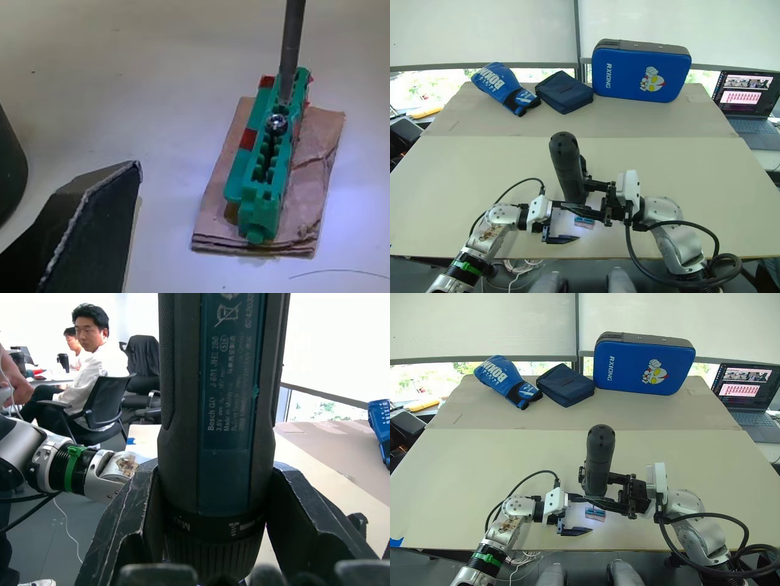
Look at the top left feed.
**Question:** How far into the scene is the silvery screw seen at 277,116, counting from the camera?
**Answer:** 10.3 centimetres.

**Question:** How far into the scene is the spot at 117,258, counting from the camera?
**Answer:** 9.4 centimetres.

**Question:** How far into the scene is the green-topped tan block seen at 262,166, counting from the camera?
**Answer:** 9.9 centimetres.

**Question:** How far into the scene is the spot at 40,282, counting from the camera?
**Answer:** 6.4 centimetres.

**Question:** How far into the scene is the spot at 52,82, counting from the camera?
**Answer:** 14.8 centimetres.

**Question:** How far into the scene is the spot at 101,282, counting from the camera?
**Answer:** 8.5 centimetres.

